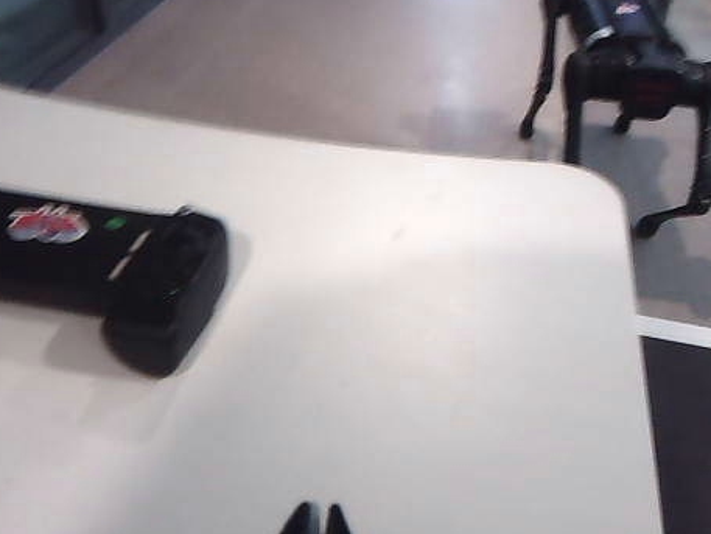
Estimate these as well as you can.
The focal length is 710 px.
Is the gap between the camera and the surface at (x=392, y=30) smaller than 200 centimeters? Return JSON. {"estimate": false}
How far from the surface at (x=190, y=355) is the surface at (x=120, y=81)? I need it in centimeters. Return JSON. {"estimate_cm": 198}
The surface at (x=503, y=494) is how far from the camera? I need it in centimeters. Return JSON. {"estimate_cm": 34}
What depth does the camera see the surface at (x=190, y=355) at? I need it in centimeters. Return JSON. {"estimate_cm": 40}
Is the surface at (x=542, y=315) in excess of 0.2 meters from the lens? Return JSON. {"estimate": true}
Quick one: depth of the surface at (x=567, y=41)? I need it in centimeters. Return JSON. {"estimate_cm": 261}
